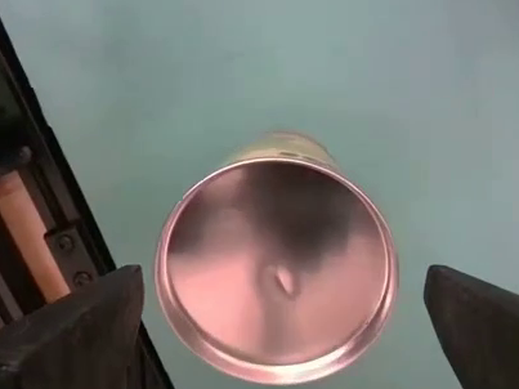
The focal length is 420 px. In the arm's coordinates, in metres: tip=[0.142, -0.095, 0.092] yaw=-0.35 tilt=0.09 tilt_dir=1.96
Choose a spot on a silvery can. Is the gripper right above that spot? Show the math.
Silvery can: pixel (277, 271)
Spot straight below the gripper: (286, 268)
Gap right in the image ≈ -0.002 m
Gap up in the image ≈ -0.001 m
Image right, in the arm's axes = (cos(yaw), sin(yaw)) = (cos(-0.35), sin(-0.35)) = (0.939, -0.343)
Image up, in the arm's axes = (-sin(yaw), cos(yaw)) = (0.343, 0.939)
Move = gap right * image right + gap up * image up = -0.002 * (0.939, -0.343) + (-0.001) * (0.343, 0.939) = (-0.002, 0.000) m
Target = tip + move = (0.142, -0.095) + (-0.002, 0.000) = (0.140, -0.095) m
Length of the move = sqrt((-0.002)^2 + 0.000^2) = 0.002 m
Lined up (within 0.02 m)? 0.002 < 0.02, so yes
